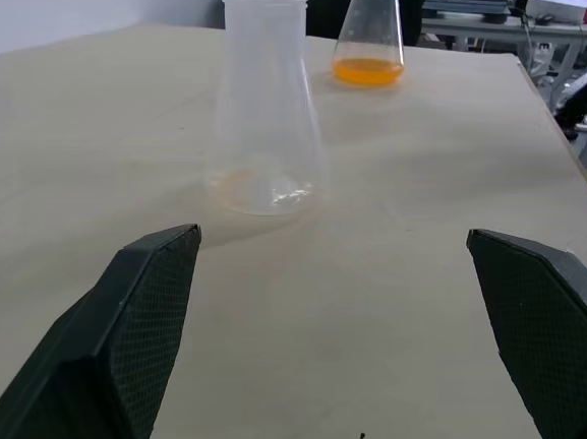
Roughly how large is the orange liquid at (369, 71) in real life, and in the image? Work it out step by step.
Physical size ~ 8.6 cm
Opposite edges: (333, 71), (402, 71)
Size in pixels = 402 - 333 = 69 px
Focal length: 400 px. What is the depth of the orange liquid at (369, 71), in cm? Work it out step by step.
Depth = focal length * physical size / size in pixels = 400 * 8.6 / 69 = 49.9 cm
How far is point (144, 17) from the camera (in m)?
0.818
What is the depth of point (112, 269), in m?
0.069
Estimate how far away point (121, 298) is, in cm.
6.3
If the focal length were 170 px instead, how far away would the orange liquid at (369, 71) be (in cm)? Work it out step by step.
Depth = focal length * physical size / size in pixels = 170 * 8.6 / 69 = 21.2 cm
